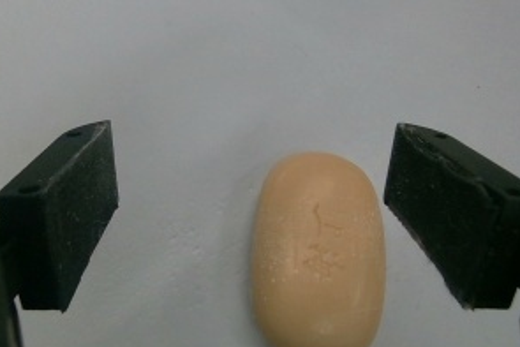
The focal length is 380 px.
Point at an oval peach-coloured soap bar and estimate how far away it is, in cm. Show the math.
Pixel: (319, 249)
Opposite edges: (252, 258), (383, 258)
Apparent size = 383 - 252 = 131 px
True size: about 5.5 cm
Distance = focal length * true size / apparent size = 380 * 5.5 / 131 = 16.0 cm
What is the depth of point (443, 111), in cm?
22.0
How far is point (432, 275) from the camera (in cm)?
18.1
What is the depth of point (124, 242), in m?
0.184
